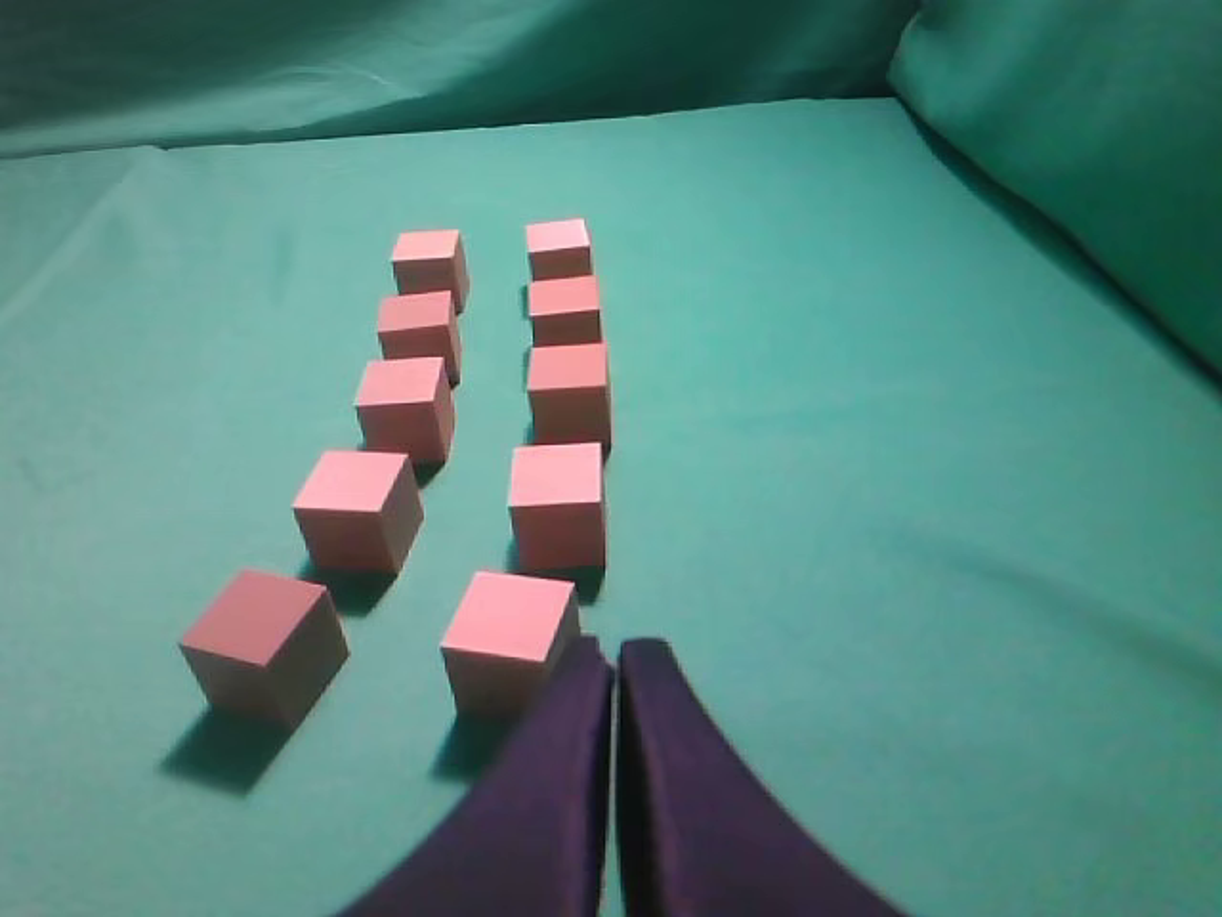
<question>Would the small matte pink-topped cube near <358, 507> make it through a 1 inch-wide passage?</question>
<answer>Nope</answer>
